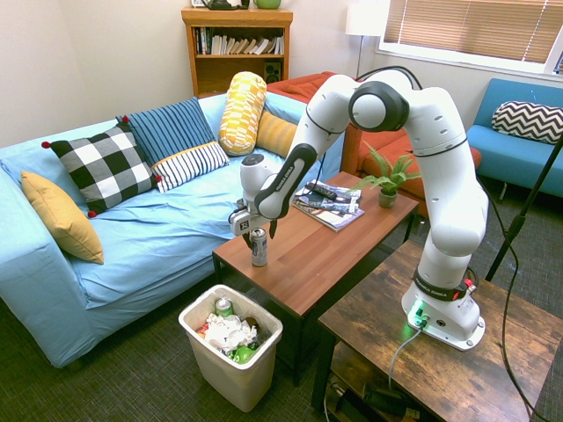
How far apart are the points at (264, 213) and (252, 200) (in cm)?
11.3
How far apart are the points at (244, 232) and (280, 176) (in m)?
0.310
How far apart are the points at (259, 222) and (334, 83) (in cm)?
53.0
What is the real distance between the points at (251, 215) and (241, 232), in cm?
6.5
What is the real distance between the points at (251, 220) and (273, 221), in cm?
10.1
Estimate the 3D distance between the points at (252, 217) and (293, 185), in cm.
26.9
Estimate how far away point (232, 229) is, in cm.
112.3
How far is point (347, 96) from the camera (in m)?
0.778
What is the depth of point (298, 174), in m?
0.888
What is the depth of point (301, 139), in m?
0.860
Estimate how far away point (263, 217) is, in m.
1.154
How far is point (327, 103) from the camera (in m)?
0.797
